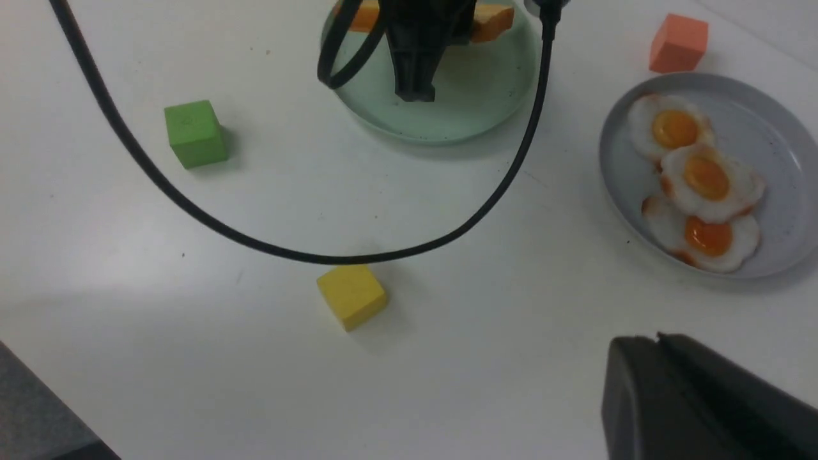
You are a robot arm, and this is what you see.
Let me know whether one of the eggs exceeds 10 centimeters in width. No
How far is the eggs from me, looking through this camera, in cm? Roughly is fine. ~46 centimeters
